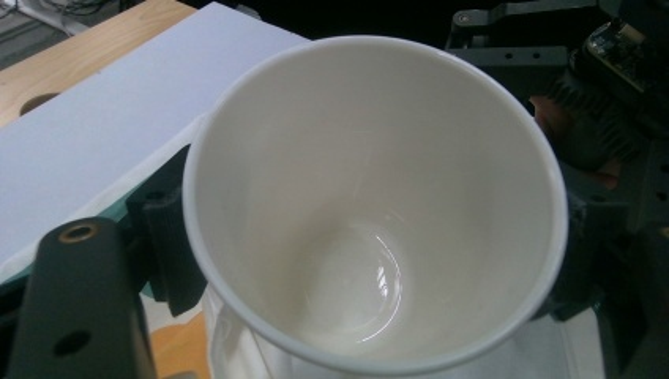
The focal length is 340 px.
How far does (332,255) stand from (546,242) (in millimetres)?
73

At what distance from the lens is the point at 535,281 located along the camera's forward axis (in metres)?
0.06

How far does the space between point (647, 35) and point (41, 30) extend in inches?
75.47

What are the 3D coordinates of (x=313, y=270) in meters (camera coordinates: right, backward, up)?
(-0.008, -0.122, -0.029)

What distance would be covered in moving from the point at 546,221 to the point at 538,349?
22.2 cm

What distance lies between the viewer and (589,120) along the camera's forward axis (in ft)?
0.45

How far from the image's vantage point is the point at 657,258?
6.0cm

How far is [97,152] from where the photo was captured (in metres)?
0.29

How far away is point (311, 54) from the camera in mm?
86

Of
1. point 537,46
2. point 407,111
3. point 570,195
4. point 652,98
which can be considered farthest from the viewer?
point 537,46

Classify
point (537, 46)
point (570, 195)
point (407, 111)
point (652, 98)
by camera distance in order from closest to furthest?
point (570, 195) → point (407, 111) → point (652, 98) → point (537, 46)

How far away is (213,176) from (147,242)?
0.02 metres

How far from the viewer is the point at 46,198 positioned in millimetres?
262

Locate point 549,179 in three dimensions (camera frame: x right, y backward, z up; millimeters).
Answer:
(44, -70, 2)

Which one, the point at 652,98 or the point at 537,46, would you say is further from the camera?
the point at 537,46

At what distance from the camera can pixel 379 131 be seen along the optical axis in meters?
0.10

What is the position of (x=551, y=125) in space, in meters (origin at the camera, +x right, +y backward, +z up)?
(0.104, -0.163, 0.031)

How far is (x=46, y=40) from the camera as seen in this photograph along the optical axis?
4.459 feet

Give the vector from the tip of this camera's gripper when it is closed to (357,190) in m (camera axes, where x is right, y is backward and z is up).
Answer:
(0.003, -0.010, -0.005)

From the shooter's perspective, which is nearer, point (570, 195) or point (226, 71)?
point (570, 195)

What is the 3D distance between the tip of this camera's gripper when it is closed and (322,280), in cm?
4.0

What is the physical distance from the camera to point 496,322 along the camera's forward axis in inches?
2.53

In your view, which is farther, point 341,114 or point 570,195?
point 341,114

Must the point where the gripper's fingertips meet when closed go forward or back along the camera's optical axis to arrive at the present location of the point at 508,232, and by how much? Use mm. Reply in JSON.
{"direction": "back", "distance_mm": 26}

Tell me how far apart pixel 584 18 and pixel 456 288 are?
0.12m

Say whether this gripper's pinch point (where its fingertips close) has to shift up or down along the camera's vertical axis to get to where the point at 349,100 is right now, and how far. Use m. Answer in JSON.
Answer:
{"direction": "up", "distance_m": 0.020}
